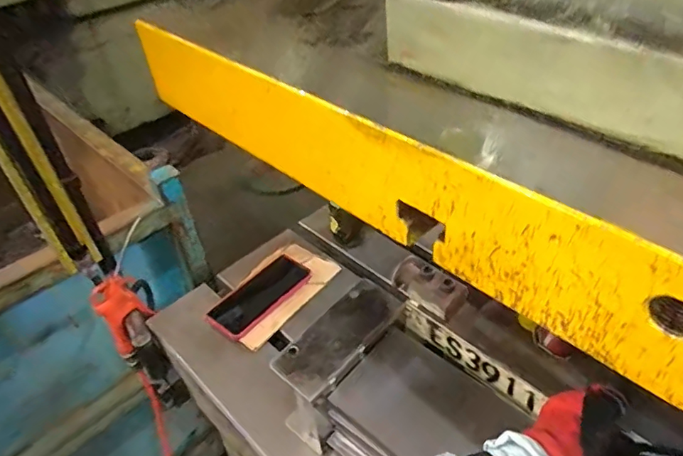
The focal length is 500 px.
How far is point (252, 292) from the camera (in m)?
0.793
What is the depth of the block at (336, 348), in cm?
59.5
